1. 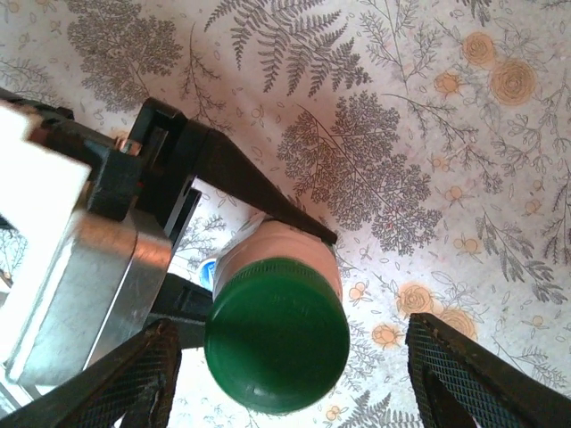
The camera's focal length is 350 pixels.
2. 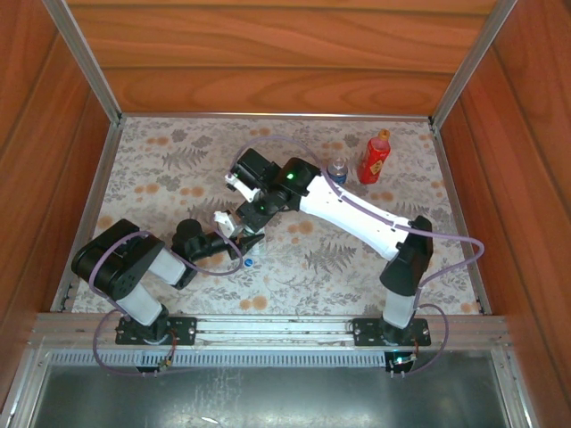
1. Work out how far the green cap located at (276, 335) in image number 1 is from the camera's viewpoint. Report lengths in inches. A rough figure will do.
Around 4 in.
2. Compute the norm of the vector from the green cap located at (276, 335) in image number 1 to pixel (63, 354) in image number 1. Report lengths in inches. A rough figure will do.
I'd say 2 in.
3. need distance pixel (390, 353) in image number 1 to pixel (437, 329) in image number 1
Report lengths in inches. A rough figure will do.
Around 10 in, point to point.
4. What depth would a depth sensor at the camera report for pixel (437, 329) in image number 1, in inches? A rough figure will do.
Close to 3 in.
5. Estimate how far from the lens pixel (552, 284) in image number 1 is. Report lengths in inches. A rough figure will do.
I'd say 12 in.
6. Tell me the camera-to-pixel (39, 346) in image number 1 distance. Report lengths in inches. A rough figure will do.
3 in or so.
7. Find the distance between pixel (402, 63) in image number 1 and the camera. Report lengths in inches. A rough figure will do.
That's 11 in.
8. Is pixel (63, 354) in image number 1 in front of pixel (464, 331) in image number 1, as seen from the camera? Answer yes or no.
Yes.
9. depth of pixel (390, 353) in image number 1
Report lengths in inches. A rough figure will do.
Its depth is about 12 in.
